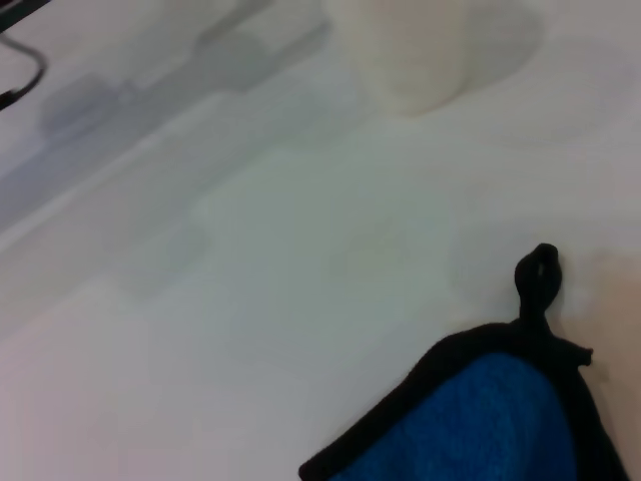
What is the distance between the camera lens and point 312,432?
0.211 m

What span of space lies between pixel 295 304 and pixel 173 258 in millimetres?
75

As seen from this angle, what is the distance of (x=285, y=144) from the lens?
12.09 inches

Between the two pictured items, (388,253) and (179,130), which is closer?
(388,253)

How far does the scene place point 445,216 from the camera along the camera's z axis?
246 millimetres

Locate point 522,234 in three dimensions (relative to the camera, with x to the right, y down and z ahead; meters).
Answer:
(0.073, -0.003, 0.229)

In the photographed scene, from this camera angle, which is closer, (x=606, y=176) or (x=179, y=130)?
(x=606, y=176)

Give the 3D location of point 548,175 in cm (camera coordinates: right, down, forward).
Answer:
(8.7, -2.6, 24.0)

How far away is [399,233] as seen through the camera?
0.816ft

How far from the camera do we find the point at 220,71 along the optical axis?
0.368 metres

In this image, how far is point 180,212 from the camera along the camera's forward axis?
305 mm

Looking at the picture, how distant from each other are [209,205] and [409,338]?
13.1 centimetres

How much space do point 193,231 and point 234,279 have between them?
0.138 feet

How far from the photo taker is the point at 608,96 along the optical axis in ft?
0.826

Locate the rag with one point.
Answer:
(491, 421)

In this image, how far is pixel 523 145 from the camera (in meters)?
0.252

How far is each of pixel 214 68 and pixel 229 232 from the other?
137mm
